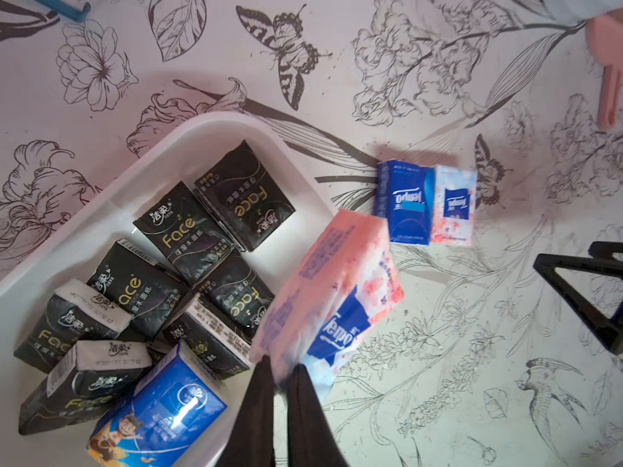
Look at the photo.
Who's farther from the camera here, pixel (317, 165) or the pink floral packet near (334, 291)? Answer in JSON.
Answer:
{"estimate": "pixel (317, 165)"}
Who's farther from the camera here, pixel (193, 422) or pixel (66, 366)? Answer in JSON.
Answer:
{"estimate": "pixel (193, 422)"}
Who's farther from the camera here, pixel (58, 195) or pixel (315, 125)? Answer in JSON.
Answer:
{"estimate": "pixel (315, 125)"}
